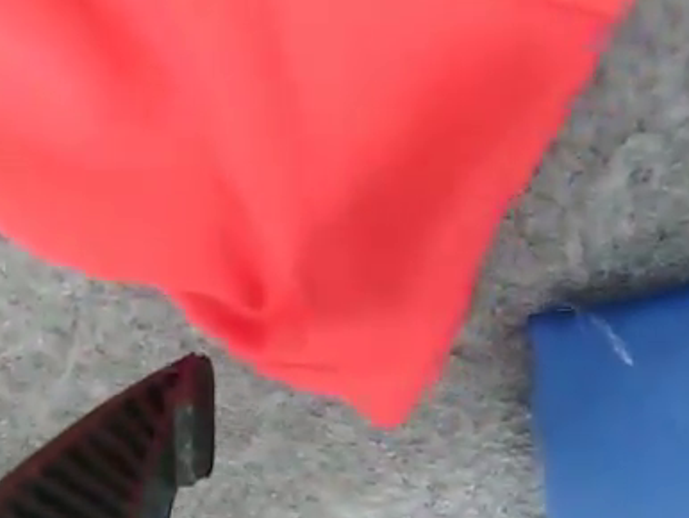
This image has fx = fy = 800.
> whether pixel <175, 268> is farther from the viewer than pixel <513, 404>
No
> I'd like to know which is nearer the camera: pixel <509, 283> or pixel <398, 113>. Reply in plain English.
Out of pixel <509, 283> and pixel <398, 113>, closest to the camera is pixel <398, 113>.
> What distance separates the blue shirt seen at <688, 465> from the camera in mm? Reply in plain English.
The blue shirt seen at <688, 465> appears at a camera distance of 176 millimetres.
